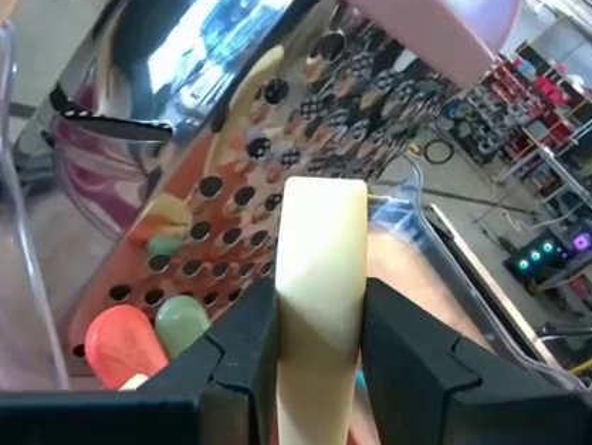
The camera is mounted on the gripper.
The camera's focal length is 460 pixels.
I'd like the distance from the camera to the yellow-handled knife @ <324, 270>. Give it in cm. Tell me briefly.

The yellow-handled knife @ <324, 270> is at a depth of 9.5 cm.

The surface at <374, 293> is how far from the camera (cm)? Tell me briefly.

The distance from the camera to the surface at <374, 293> is 9.7 cm.

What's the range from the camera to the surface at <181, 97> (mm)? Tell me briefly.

The camera sees the surface at <181, 97> at a depth of 131 mm.

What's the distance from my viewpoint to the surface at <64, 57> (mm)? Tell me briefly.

The distance from the camera to the surface at <64, 57> is 1825 mm.

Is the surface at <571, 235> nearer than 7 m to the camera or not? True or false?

True

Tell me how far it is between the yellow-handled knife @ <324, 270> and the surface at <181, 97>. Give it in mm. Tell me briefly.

The yellow-handled knife @ <324, 270> and the surface at <181, 97> sit about 70 mm from each other.

